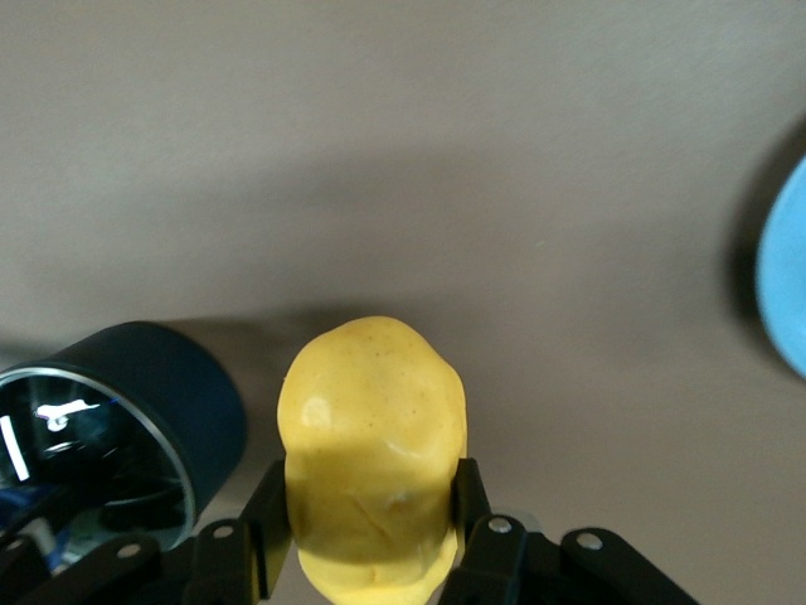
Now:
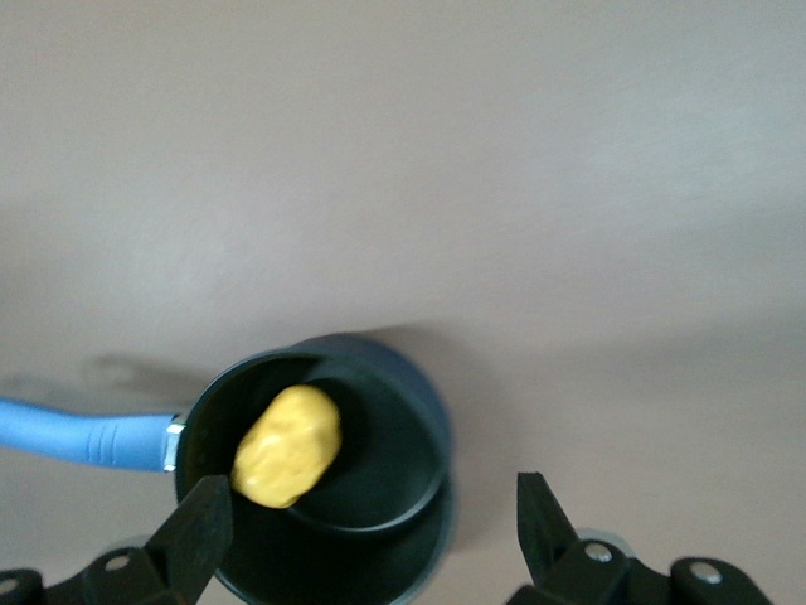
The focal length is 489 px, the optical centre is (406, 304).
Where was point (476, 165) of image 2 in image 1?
[243, 173]
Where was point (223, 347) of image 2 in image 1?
[43, 322]
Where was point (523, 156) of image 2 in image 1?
[286, 168]
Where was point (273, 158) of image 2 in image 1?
[55, 150]
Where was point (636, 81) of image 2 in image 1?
[392, 97]
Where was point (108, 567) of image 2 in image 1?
on the gripper
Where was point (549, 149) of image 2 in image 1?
[310, 162]
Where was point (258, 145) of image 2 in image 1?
[39, 136]
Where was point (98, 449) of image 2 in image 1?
out of view
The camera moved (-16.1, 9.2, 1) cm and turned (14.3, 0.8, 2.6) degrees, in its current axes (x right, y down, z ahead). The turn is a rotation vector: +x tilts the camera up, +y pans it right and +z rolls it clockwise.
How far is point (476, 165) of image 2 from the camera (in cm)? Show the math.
Same point in image 1: (243, 173)
Lens distortion: small
Without the rotation = (243, 173) rotated by (-14.3, -0.8, -2.6) degrees = (238, 305)
Disparity in x = 238 - 476 = -238 px
Pixels from centre = 238 - 406 = -168 px
Depth = (focal length * move right - pixels from centre * move ahead) / disparity = (489 * (-16.1) - (-168) * 1) / (-238) = (-7872.9 - (-168)) / (-238) = -7704.9 / (-238) = 32.4 cm
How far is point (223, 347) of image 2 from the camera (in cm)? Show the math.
Same point in image 1: (43, 322)
Lens distortion: small
Without the rotation = (43, 322) rotated by (-14.3, -0.8, -2.6) degrees = (19, 467)
Disparity in x = 19 - 223 = -204 px
Pixels from centre = 19 - 406 = -387 px
Depth = (focal length * move right - pixels from centre * move ahead) / disparity = (489 * (-16.1) - (-387) * 1) / (-204) = (-7872.9 - (-387)) / (-204) = -7485.9 / (-204) = 36.7 cm
